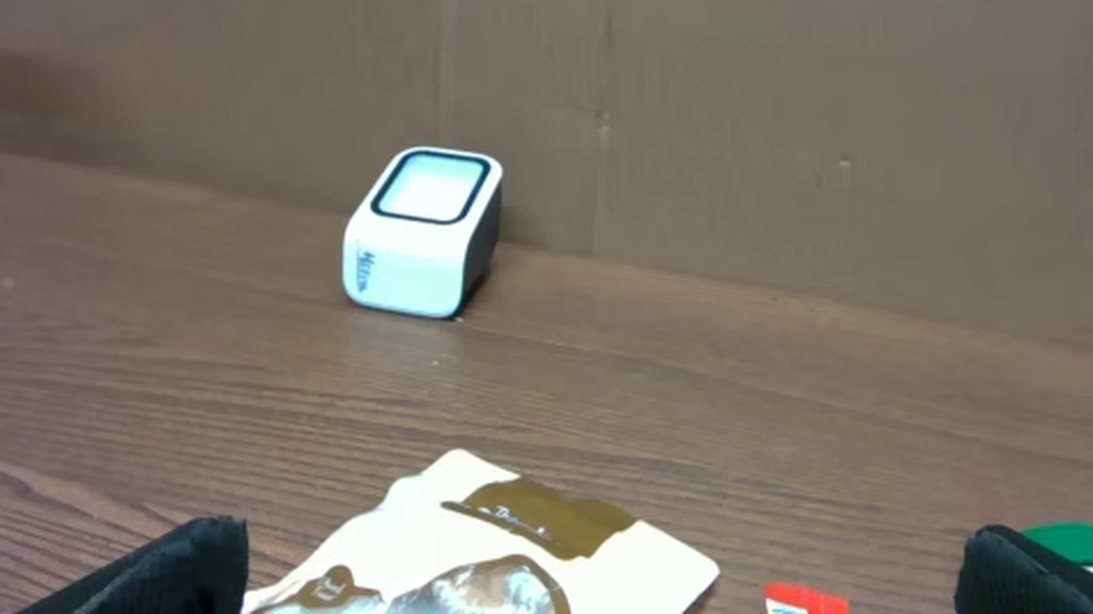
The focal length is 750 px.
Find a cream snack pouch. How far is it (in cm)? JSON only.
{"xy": [486, 592], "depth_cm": 28.4}
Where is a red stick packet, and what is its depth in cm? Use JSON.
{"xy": [804, 612], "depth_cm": 27.8}
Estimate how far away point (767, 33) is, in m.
0.547
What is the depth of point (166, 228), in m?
0.633
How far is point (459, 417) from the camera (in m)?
0.424
